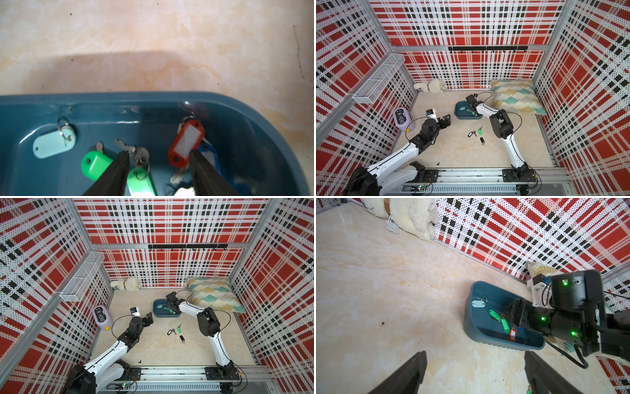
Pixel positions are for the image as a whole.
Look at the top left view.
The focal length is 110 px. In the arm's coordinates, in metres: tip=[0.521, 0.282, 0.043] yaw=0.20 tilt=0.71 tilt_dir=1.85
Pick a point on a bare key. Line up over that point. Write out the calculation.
Bare key: at (134, 149)
Where the gripper would land: (160, 153)
Error right in the picture ≈ -0.028 m
Error up in the picture ≈ 0.003 m
Picture right, in the arm's axes = (cos(yaw), sin(yaw)) = (cos(0.20), sin(0.20)) = (0.980, 0.199)
Picture up, in the arm's axes = (-sin(yaw), cos(yaw)) = (-0.199, 0.980)
Move = error right × picture right + error up × picture up = -0.028 × (0.980, 0.199) + 0.003 × (-0.199, 0.980) = (-0.028, -0.003) m
Goal = tip + move = (0.521, 0.282) + (-0.028, -0.003) = (0.493, 0.279) m
Length of the move = √((-0.028)² + (-0.003)²) = 0.028 m
Lined up before the move (within 0.02 m)? 0.028 ≥ 0.02, so no
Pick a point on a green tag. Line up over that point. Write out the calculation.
Green tag: at (138, 181)
Where the gripper would land: (160, 153)
Error right in the picture ≈ -0.021 m
Error up in the picture ≈ -0.024 m
Picture right, in the arm's axes = (cos(yaw), sin(yaw)) = (cos(0.20), sin(0.20)) = (0.980, 0.199)
Picture up, in the arm's axes = (-sin(yaw), cos(yaw)) = (-0.199, 0.980)
Move = error right × picture right + error up × picture up = -0.021 × (0.980, 0.199) + (-0.024) × (-0.199, 0.980) = (-0.016, -0.028) m
Goal = tip + move = (0.521, 0.282) + (-0.016, -0.028) = (0.505, 0.254) m
Length of the move = √((-0.016)² + (-0.028)²) = 0.032 m
Lined up before the move (within 0.02 m)? 0.032 ≥ 0.02, so no
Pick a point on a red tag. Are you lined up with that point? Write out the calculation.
Red tag: at (186, 144)
Where the gripper would land: (160, 153)
Error right in the picture ≈ 0.026 m
Error up in the picture ≈ 0.009 m
Picture right, in the arm's axes = (cos(yaw), sin(yaw)) = (cos(0.20), sin(0.20)) = (0.980, 0.199)
Picture up, in the arm's axes = (-sin(yaw), cos(yaw)) = (-0.199, 0.980)
Move = error right × picture right + error up × picture up = 0.026 × (0.980, 0.199) + 0.009 × (-0.199, 0.980) = (0.024, 0.014) m
Goal = tip + move = (0.521, 0.282) + (0.024, 0.014) = (0.545, 0.296) m
Length of the move = √(0.024² + 0.014²) = 0.028 m
Lined up (within 0.02 m)? 0.028 ≥ 0.02, so no
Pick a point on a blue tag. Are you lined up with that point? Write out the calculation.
Blue tag: at (209, 152)
Where the gripper would land: (160, 153)
Error right in the picture ≈ 0.048 m
Error up in the picture ≈ 0.002 m
Picture right, in the arm's axes = (cos(yaw), sin(yaw)) = (cos(0.20), sin(0.20)) = (0.980, 0.199)
Picture up, in the arm's axes = (-sin(yaw), cos(yaw)) = (-0.199, 0.980)
Move = error right × picture right + error up × picture up = 0.048 × (0.980, 0.199) + 0.002 × (-0.199, 0.980) = (0.047, 0.012) m
Goal = tip + move = (0.521, 0.282) + (0.047, 0.012) = (0.568, 0.294) m
Length of the move = √(0.047² + 0.012²) = 0.049 m
Lined up (within 0.02 m)? 0.049 ≥ 0.02, so no
